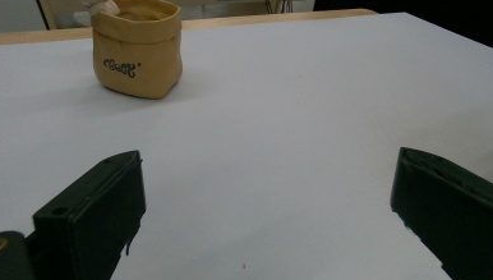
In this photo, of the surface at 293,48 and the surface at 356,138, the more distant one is the surface at 293,48.
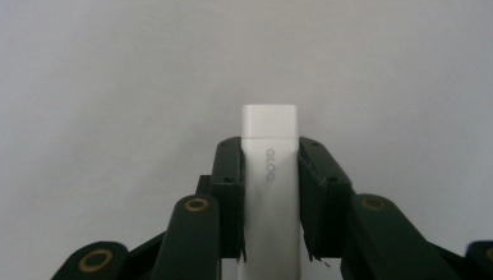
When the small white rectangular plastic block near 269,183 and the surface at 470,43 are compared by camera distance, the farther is the surface at 470,43.
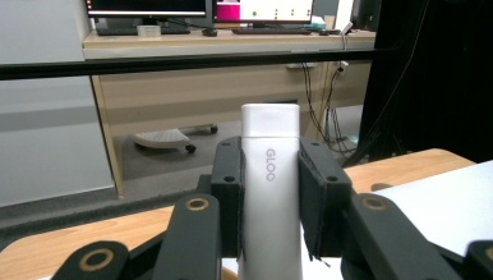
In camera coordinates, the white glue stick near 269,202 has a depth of 9.1 cm.
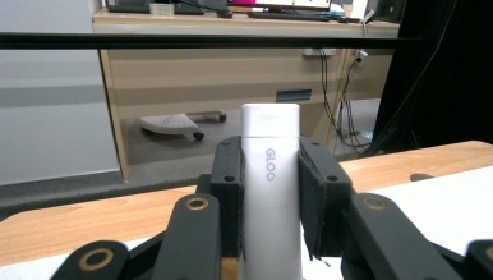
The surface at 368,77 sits 158.2 cm from the camera.
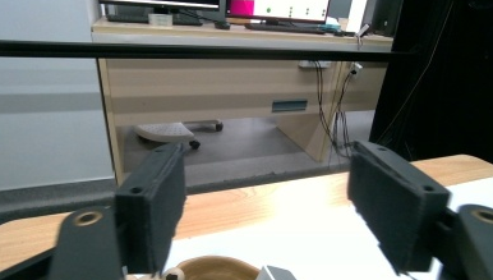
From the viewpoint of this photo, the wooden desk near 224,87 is 131.6 cm away.
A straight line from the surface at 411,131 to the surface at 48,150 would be 165.9 cm long.
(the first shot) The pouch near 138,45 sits 23.8 cm from the camera.
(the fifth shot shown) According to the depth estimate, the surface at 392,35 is 195.5 cm from the camera.
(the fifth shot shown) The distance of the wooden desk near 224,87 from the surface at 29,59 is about 75.7 cm.
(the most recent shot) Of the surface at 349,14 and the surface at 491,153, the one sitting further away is the surface at 349,14.
